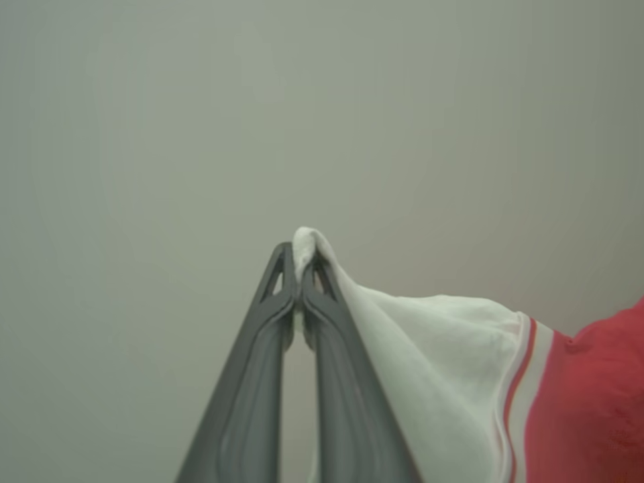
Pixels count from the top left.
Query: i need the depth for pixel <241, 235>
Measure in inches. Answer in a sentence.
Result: In this image, the depth of pixel <241, 235> is roughly 13.6 inches.
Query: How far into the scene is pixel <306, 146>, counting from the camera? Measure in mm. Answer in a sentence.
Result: The estimated depth of pixel <306, 146> from the camera is 338 millimeters.
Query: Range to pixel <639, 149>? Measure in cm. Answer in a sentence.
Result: In this image, the depth of pixel <639, 149> is roughly 39.2 centimeters.
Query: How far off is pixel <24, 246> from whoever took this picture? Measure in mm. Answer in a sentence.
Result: Looking through the camera, pixel <24, 246> is about 328 millimeters away.
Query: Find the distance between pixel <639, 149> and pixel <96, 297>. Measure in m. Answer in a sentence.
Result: Taking depth into account, pixel <639, 149> and pixel <96, 297> are 0.628 meters apart.
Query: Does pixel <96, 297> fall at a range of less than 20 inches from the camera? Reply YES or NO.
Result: YES
